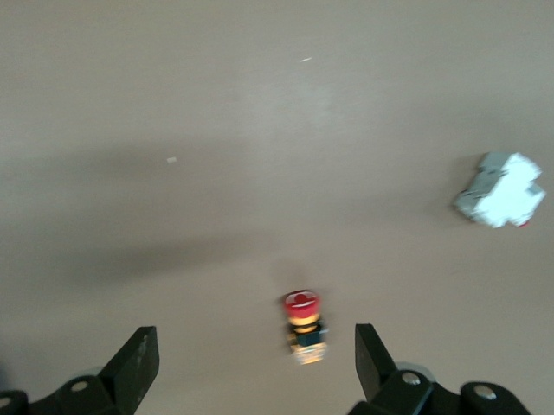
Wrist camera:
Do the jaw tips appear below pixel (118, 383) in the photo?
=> nope
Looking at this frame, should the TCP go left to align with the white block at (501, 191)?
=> nope
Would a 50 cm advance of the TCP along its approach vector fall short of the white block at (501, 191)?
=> nope
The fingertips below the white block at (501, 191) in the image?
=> yep
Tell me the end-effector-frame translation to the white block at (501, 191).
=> 26.0 cm to the right, 5.5 cm up and 20.9 cm forward
